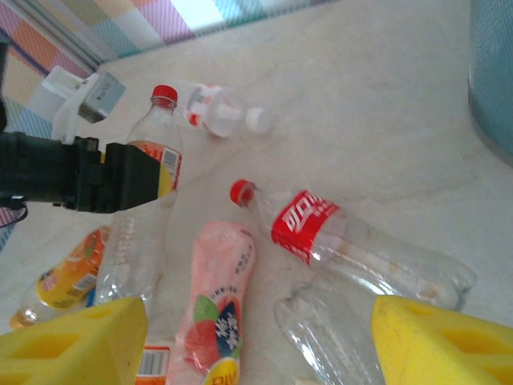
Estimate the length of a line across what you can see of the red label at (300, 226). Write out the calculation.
Real span ≈ 6.0 cm
Opposite edges: (288, 249), (317, 196)
Apparent span = √((317 − 288)² + (249 − 196)²) = 60 px
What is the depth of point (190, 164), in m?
0.48
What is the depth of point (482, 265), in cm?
26.2
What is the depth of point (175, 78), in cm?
60.8
